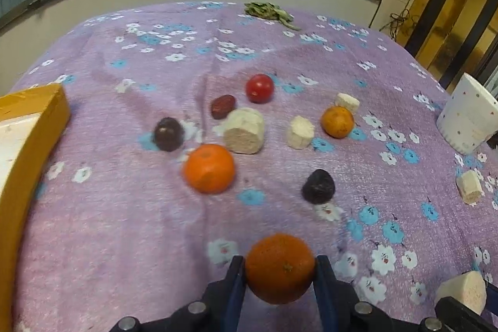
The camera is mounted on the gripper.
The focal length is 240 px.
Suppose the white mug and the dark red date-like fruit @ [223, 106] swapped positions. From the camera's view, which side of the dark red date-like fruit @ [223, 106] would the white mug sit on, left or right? Left
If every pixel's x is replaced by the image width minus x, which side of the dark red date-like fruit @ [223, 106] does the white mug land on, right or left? Left
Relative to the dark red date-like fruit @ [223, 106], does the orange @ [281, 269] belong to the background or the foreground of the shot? The foreground
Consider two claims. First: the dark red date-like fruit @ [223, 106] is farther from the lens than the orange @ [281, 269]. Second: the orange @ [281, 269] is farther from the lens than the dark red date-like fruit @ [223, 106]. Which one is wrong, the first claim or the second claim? The second claim
